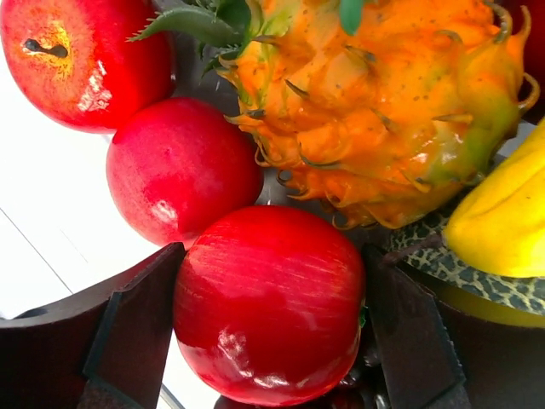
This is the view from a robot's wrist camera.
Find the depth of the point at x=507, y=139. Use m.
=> 0.106 metres.
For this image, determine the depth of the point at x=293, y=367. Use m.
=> 0.103 metres.
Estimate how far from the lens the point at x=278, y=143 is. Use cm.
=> 11.8 centimetres.
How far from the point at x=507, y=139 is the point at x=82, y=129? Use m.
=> 0.186 metres.
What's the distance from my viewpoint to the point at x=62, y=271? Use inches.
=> 11.1 inches.
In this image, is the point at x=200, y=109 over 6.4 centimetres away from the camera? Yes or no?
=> Yes.
